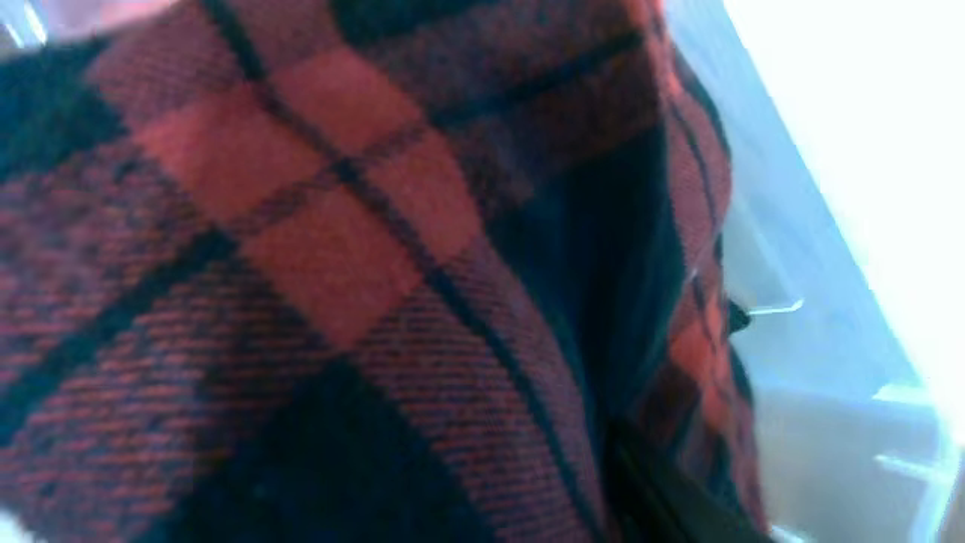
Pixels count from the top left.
- What's the distance from the claw tips to the red plaid shirt at (302,272)? (in metres) Just the number.
= 0.055
